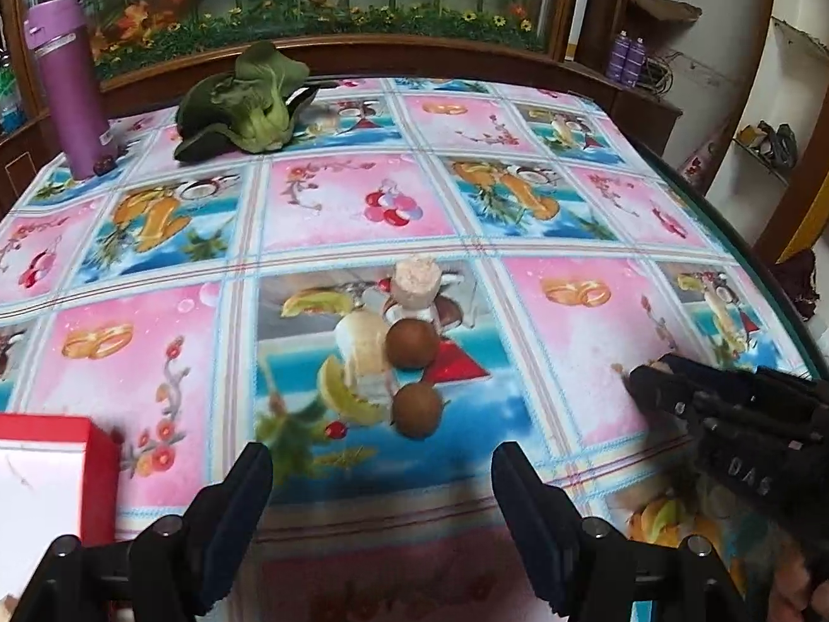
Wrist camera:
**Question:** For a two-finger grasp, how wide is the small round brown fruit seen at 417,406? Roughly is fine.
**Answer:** 0.02 m.

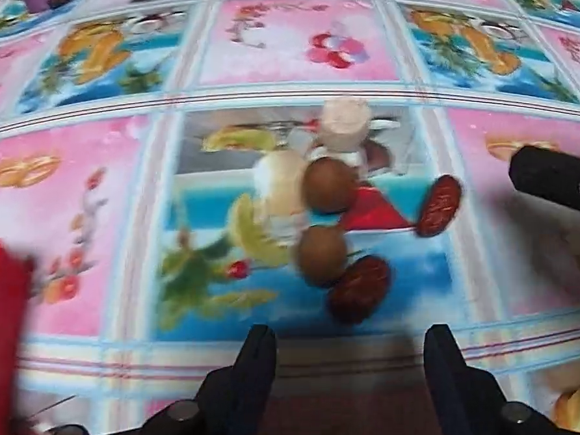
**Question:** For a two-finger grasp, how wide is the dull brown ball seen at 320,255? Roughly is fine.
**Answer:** 0.02 m.

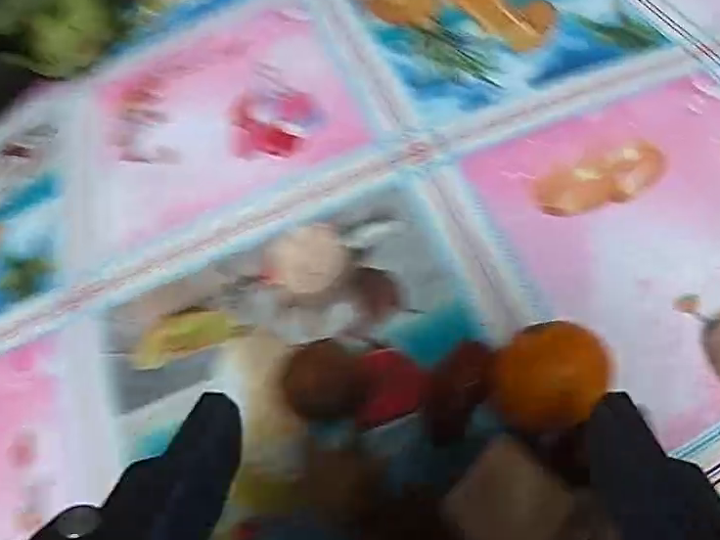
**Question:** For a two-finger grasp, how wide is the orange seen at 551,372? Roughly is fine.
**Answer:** 0.03 m.

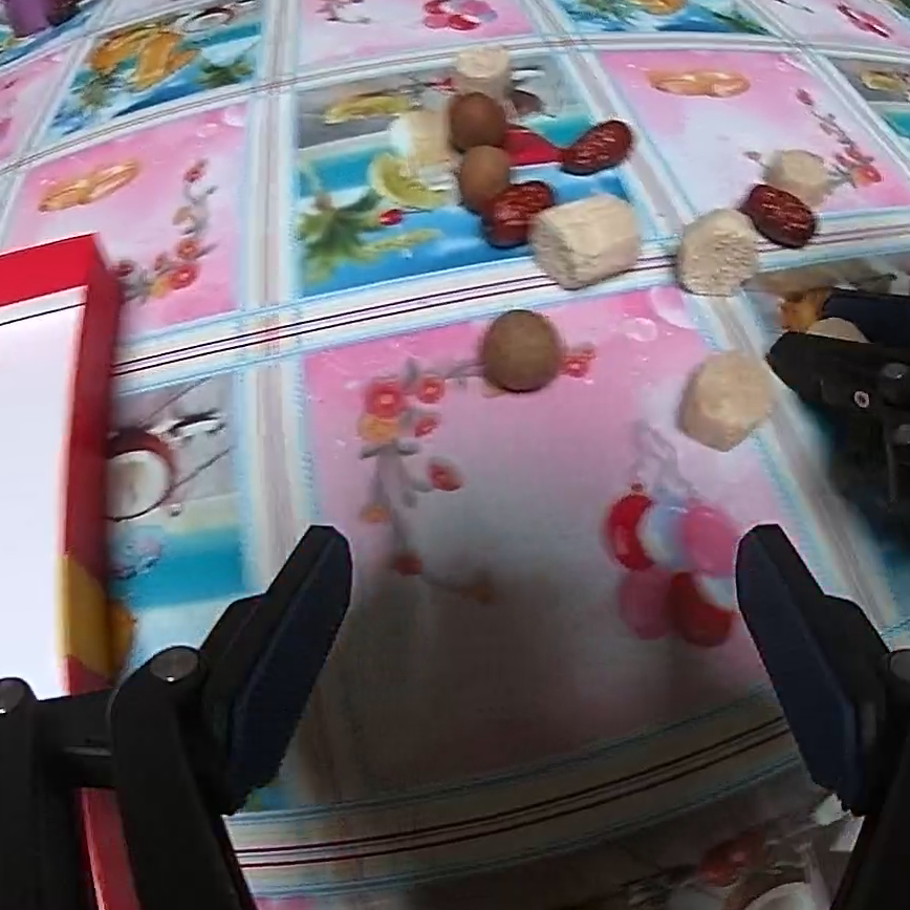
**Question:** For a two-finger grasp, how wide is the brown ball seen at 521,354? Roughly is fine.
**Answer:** 0.02 m.

